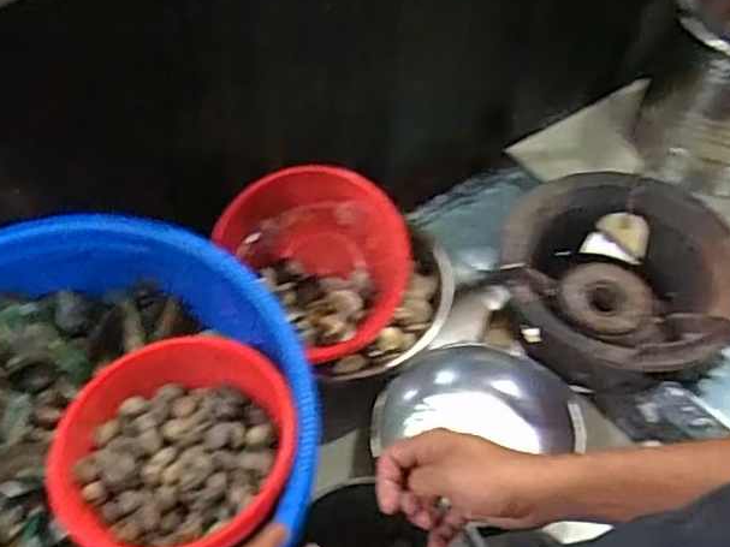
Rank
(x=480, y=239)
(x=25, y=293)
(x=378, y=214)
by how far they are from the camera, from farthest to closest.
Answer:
(x=480, y=239), (x=378, y=214), (x=25, y=293)

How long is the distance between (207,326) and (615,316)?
559mm

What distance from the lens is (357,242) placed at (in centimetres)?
95.3

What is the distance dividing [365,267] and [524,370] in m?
0.247

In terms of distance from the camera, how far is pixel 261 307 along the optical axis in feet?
2.346

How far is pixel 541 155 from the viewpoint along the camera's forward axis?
1283mm

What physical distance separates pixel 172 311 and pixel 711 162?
0.896 meters

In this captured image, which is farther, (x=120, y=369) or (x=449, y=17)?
(x=449, y=17)

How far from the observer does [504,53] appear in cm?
125.6

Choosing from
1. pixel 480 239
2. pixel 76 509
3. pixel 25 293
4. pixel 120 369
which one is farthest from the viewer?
pixel 480 239

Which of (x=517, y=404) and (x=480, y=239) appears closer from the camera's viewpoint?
(x=517, y=404)

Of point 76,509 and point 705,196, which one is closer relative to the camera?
point 76,509

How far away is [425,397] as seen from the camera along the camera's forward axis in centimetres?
96.7

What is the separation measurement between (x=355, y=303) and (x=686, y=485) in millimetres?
474

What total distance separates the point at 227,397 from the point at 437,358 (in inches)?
13.05

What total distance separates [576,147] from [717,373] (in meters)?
0.487

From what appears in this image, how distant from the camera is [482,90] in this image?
1355 mm

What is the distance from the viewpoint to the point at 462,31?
1141mm

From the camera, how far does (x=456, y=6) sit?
1064mm

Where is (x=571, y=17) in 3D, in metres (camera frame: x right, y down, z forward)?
(0.320, -0.398, 1.204)

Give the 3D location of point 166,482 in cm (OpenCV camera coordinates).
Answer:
(-18.3, 19.4, 65.8)

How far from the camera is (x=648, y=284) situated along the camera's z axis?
1.074 meters

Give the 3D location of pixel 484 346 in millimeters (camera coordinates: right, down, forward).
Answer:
(154, 97, 975)
